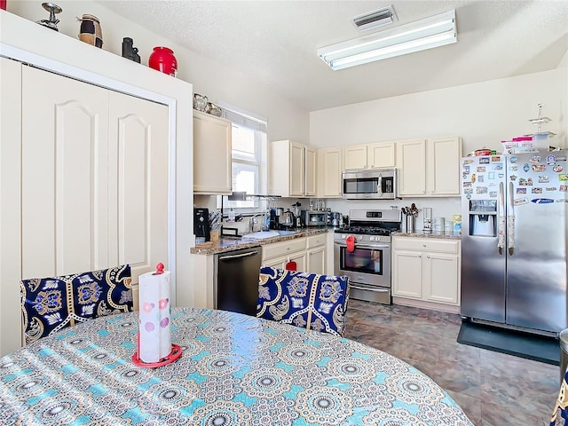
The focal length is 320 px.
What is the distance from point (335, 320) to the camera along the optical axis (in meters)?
1.44

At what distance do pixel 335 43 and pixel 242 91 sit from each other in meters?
1.33

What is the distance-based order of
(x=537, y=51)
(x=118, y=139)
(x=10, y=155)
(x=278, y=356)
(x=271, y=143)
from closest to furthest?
(x=278, y=356), (x=10, y=155), (x=118, y=139), (x=537, y=51), (x=271, y=143)

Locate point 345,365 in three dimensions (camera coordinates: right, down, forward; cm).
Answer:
(20, 48, 101)

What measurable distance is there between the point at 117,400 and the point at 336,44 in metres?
2.96

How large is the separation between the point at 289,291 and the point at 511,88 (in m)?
4.00

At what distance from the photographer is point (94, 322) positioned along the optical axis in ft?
4.52

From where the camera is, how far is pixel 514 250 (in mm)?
3139

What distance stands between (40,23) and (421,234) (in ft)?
12.8

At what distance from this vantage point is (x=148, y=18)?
8.33 feet

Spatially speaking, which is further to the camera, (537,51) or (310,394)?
(537,51)

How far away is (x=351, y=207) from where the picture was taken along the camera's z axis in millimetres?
4906

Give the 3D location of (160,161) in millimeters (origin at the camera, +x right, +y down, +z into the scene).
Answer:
(-938, -387, 2406)

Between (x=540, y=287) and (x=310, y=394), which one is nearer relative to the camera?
(x=310, y=394)

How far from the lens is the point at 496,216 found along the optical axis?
3.23m

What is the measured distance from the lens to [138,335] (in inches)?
40.8

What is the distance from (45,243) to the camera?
5.94 ft

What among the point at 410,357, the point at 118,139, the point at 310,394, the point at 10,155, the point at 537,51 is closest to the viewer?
the point at 310,394

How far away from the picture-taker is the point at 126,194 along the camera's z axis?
220 cm

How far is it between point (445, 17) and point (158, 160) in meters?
2.42

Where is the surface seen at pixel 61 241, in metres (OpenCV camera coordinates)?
(-1.32, 0.17, 1.88)

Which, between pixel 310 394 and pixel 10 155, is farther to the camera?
pixel 10 155

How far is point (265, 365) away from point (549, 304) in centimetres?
332
